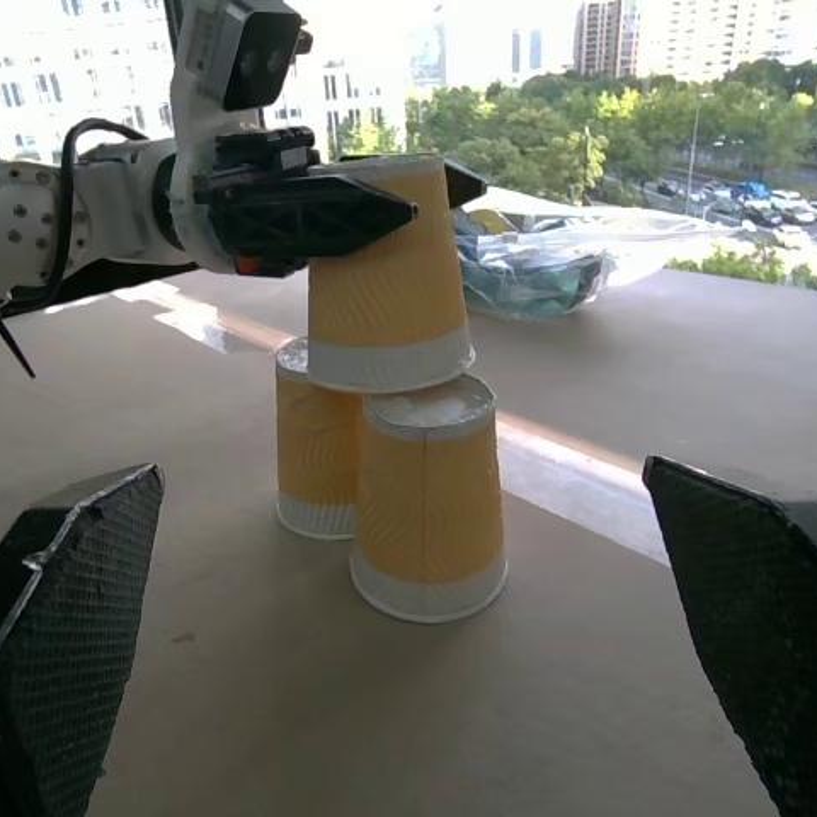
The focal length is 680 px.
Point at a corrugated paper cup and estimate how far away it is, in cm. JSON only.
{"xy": [429, 565], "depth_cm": 26.8}
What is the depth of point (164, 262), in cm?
34.0
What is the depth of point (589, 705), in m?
0.228
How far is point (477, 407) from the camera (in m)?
0.259
